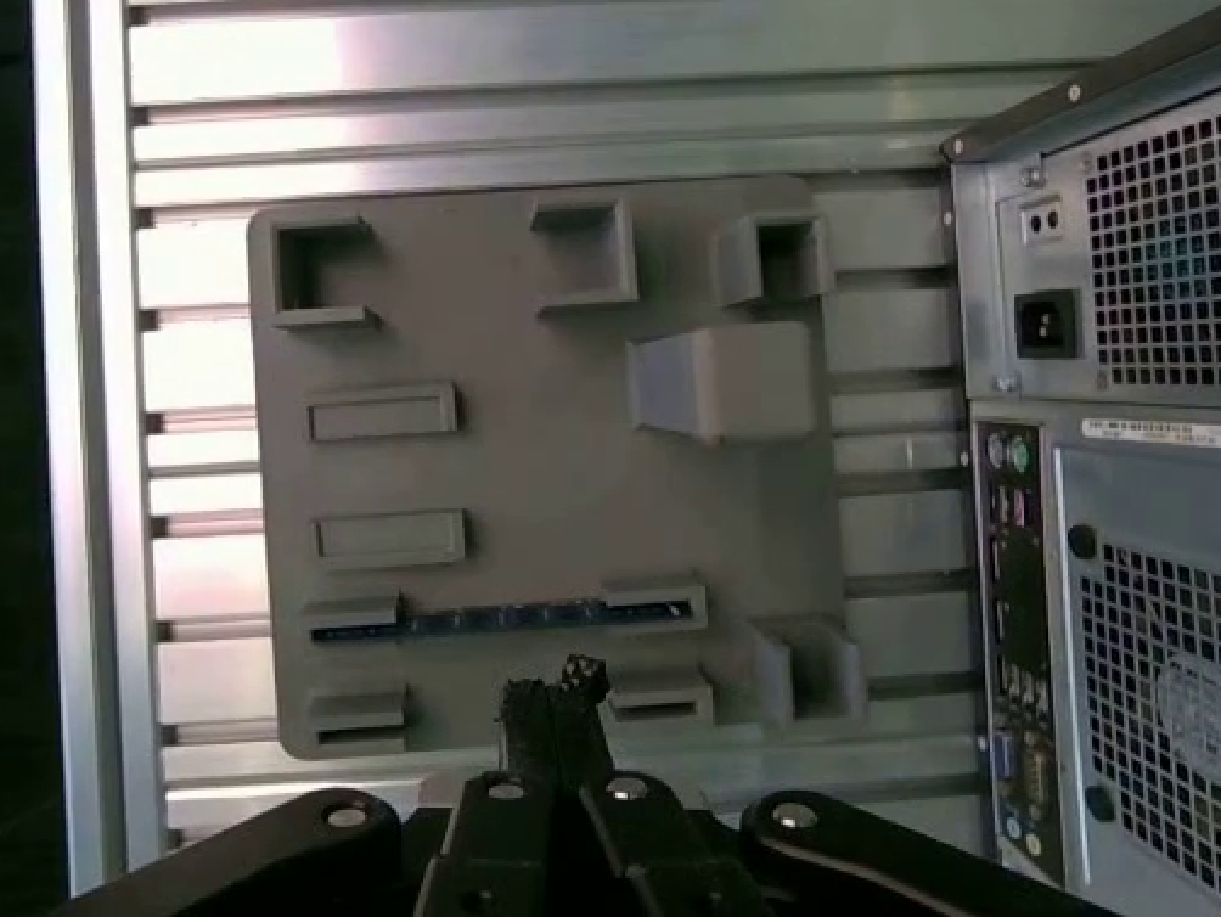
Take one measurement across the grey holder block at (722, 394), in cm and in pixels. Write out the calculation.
Real span ≈ 2.7 cm
Opposite edges: (720, 327), (725, 442)
Span in pixels = √((725 - 720)² + (442 - 327)²) = 115 px
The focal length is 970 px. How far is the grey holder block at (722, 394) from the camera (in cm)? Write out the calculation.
Depth = focal length · real span / span in pixels = 970 · 2.7 / 115 = 22.8 cm
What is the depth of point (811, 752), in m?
0.37
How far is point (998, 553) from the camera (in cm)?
35.0
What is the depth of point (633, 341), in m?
0.37
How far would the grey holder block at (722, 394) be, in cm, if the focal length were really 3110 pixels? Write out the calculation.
Depth = focal length · real span / span in pixels = 3110 · 2.7 / 115 = 73.0 cm
